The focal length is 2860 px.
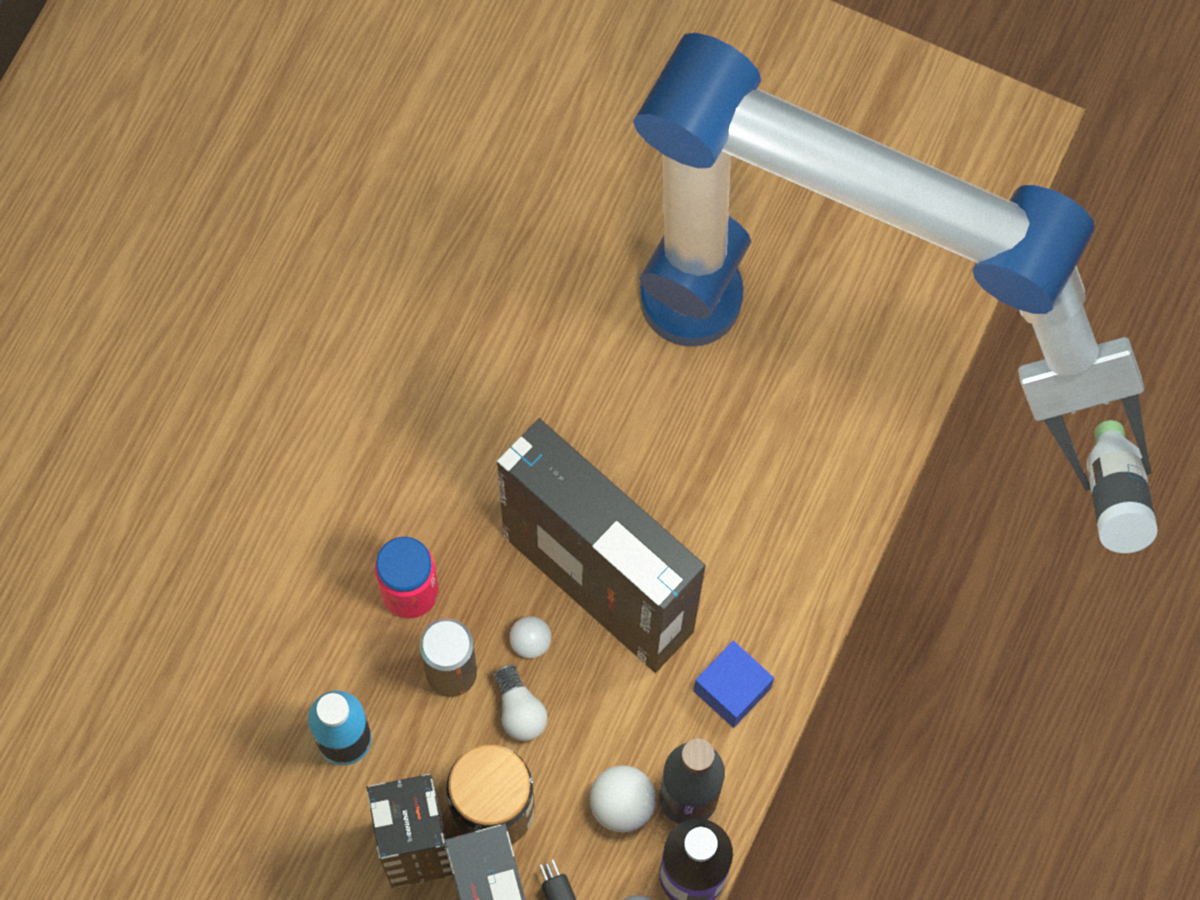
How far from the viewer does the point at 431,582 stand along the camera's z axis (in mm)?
2876

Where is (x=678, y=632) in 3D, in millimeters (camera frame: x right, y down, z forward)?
(79, 183, 2865)

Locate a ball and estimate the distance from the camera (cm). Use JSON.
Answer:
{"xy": [530, 637], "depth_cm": 291.3}

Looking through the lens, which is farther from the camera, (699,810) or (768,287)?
(768,287)

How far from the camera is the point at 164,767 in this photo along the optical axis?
114.68 inches

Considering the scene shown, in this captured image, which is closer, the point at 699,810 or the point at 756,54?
the point at 699,810

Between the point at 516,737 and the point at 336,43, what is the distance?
80.8 cm

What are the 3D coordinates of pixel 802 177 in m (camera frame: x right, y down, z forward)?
(0.184, -0.248, 2.603)

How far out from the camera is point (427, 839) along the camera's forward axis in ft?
8.853

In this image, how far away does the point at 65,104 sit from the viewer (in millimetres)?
3124

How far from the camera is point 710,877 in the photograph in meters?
2.737

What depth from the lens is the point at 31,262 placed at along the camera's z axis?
307.1 centimetres

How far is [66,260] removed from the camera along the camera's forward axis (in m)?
3.072

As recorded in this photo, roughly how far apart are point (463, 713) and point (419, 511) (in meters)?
0.221

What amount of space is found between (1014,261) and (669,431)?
20.16 inches

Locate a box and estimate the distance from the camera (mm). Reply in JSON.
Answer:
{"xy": [599, 545], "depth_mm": 2696}

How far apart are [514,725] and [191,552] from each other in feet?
1.283

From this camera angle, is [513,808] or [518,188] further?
[518,188]

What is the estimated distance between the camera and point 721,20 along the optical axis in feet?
10.370
